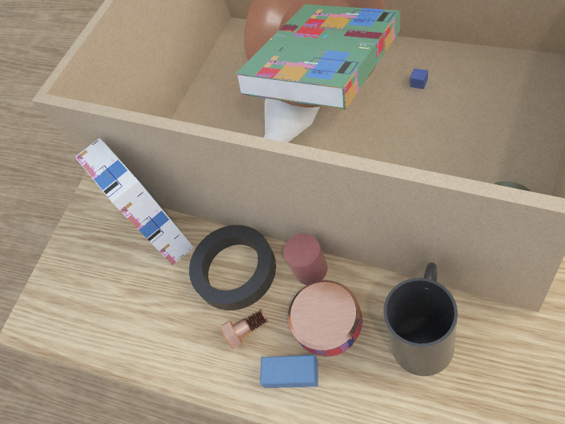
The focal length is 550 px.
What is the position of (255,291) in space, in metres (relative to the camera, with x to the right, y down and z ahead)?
(-0.034, 0.099, 0.690)

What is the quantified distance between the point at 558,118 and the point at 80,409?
54.66 inches

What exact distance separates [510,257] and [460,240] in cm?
4.9

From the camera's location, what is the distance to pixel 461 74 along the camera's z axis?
0.809m

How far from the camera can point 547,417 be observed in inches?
22.37

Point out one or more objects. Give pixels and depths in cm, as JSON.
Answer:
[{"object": "mug", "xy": [421, 323], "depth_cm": 64.2}, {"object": "box", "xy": [133, 201], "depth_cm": 64.2}, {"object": "book", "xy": [320, 55], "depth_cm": 63.1}, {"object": "cube", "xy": [419, 78], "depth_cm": 79.8}]

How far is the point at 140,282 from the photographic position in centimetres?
76.4

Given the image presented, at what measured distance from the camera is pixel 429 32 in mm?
846

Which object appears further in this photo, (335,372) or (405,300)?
(335,372)

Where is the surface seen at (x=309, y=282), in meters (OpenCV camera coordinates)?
(0.034, 0.088, 0.695)

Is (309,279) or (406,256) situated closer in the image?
(406,256)

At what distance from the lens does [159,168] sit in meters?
0.694

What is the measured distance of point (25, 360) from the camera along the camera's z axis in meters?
1.646

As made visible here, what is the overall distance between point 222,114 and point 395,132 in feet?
0.909

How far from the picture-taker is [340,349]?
2.078ft

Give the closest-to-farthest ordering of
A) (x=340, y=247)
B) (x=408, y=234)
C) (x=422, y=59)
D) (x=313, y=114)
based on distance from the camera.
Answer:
(x=408, y=234) < (x=340, y=247) < (x=313, y=114) < (x=422, y=59)

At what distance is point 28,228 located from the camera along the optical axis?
74.83 inches

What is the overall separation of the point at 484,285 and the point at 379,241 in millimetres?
125
